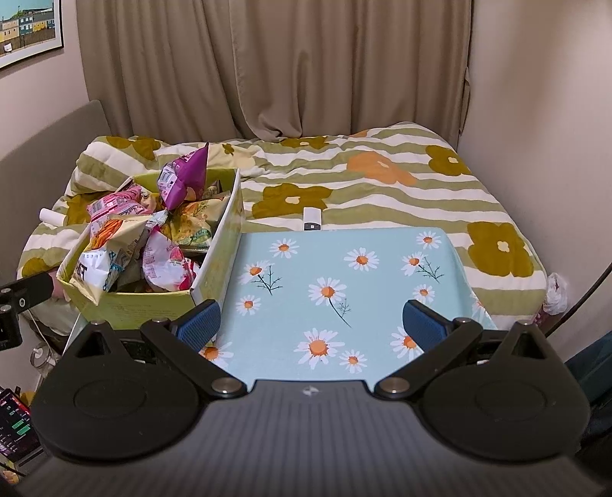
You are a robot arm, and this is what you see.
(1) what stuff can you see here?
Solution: box of crumpled snack bags, flowery tabletop, bed, curtains, framed picture
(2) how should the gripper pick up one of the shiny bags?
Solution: pinch a crimped edge gently, don't squash it
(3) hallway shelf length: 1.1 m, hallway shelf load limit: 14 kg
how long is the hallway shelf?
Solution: the hallway shelf is 1.1 m long.
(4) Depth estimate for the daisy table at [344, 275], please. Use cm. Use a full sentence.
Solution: The depth of the daisy table at [344, 275] is 47.6 centimeters.
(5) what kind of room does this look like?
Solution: it looks like a bedroom, with a bed pushed up near some curtains.
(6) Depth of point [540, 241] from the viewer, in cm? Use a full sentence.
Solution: The camera depth at point [540, 241] is 84.8 centimeters.
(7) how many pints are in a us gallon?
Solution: there are 8 us pints in a us gallon.
